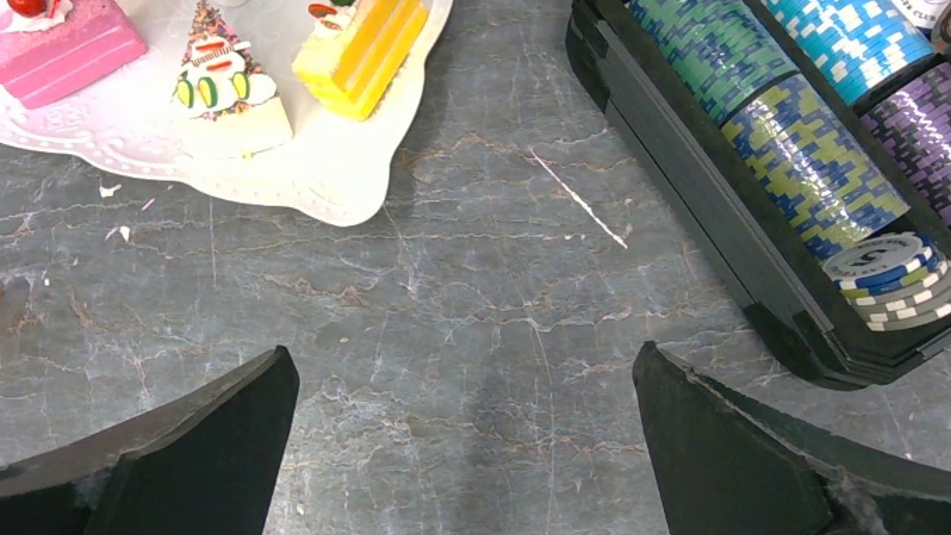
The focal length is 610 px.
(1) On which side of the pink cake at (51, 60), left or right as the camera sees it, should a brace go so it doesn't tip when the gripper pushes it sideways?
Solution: left
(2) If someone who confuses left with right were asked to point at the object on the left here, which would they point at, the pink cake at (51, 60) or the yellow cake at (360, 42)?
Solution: the yellow cake
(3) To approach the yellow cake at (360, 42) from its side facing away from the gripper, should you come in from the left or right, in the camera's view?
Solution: left
